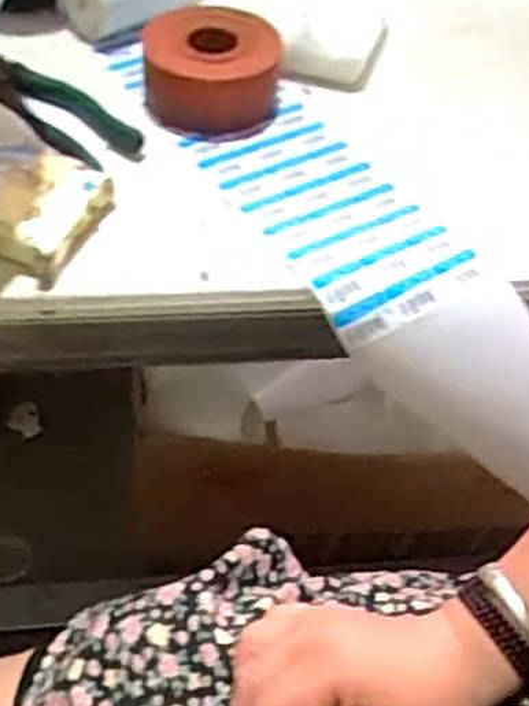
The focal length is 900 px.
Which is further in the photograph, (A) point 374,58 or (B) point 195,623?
(A) point 374,58

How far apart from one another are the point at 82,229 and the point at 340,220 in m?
0.166

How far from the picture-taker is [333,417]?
88.0 cm

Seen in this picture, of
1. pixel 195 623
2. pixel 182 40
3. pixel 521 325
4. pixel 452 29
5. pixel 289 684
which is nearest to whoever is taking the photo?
pixel 289 684

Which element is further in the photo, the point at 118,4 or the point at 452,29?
the point at 452,29

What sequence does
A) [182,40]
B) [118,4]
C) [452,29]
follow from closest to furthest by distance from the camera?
[182,40] < [118,4] < [452,29]

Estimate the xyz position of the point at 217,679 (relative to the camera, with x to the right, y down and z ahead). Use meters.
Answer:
(-0.025, 0.169, 0.462)

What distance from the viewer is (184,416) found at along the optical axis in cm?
78.3

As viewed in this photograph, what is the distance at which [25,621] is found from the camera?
0.860m

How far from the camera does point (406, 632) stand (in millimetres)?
444

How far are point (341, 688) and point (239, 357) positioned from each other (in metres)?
0.238

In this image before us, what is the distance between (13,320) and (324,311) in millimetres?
189

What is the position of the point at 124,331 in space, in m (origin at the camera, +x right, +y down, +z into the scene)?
(-0.088, -0.014, 0.554)

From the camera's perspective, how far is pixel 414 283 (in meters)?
0.555

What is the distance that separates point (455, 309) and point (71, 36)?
395mm

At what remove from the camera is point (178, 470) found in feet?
2.656

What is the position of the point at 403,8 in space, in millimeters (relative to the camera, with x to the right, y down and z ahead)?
(118, -294, 778)

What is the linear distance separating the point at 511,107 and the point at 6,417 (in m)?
0.771

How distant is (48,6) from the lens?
0.749 m

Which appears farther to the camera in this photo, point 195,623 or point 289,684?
point 195,623

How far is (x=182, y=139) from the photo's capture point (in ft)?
2.083

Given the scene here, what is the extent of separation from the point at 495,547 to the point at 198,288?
550 mm

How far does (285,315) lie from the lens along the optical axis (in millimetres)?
560
